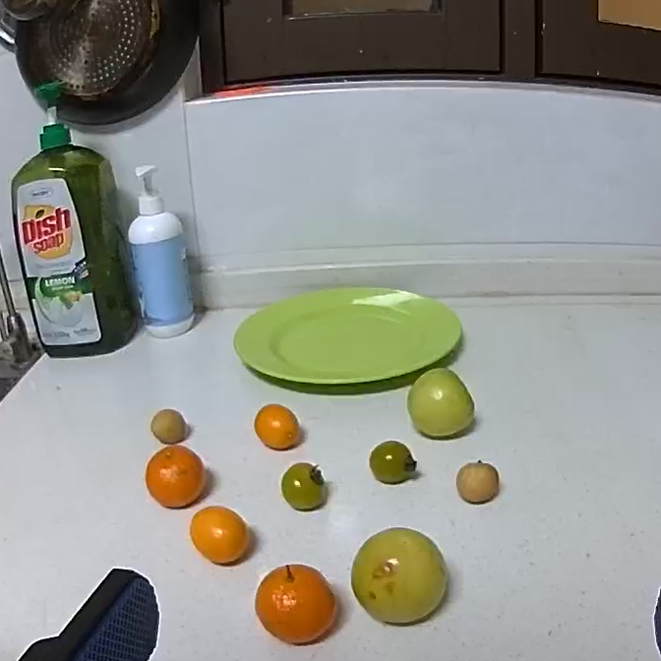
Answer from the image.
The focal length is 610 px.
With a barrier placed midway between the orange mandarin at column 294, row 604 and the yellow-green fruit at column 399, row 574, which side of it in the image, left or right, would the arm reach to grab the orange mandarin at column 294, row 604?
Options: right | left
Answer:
left
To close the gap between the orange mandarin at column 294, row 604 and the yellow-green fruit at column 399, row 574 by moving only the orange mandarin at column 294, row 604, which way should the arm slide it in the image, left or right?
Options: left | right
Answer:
right
